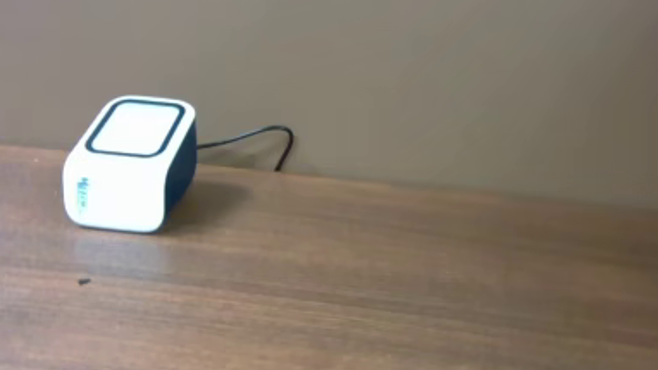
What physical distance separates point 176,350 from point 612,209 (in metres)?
0.485

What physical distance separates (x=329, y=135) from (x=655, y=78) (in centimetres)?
35.0

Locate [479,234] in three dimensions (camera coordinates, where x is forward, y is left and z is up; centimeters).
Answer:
(53.3, -14.7, -4.9)

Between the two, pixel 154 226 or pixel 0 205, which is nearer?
pixel 154 226

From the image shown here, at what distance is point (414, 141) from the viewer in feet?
2.022

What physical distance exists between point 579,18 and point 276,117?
334 millimetres

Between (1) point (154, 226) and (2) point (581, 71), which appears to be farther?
(2) point (581, 71)

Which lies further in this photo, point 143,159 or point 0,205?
point 0,205

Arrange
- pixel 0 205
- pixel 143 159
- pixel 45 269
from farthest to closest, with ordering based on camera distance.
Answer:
1. pixel 0 205
2. pixel 143 159
3. pixel 45 269

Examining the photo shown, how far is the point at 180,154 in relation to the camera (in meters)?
0.517

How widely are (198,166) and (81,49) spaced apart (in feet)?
0.568

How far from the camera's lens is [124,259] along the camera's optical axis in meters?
0.470

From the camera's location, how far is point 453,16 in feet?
1.830

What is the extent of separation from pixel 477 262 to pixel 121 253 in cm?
30.2

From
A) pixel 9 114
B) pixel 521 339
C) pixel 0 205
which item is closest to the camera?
pixel 521 339

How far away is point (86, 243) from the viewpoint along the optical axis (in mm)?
487

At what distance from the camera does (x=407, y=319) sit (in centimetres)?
40.9

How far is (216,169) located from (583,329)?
0.420 meters

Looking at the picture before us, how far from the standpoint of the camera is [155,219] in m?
0.500

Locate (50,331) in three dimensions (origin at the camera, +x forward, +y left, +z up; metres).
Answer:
(0.385, 0.182, -0.097)

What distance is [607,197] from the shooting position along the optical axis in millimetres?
608

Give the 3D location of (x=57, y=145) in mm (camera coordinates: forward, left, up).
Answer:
(681, 312, 45)

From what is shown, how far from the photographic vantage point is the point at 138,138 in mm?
519
